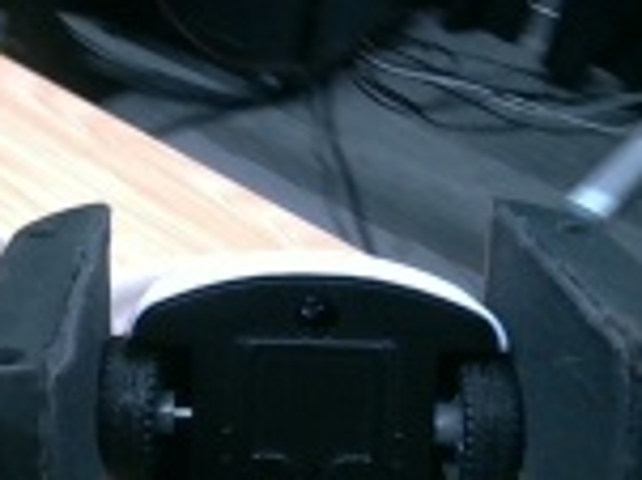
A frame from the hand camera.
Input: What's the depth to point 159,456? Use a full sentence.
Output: Judging by eye, point 159,456 is 0.1 metres from the camera.
